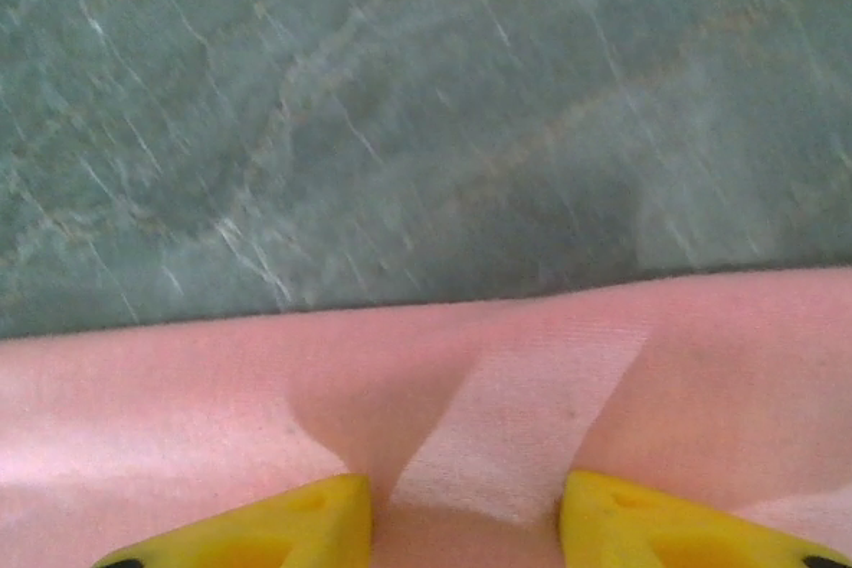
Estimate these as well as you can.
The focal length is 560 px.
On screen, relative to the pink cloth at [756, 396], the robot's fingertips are lower.
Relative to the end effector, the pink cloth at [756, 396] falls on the right.
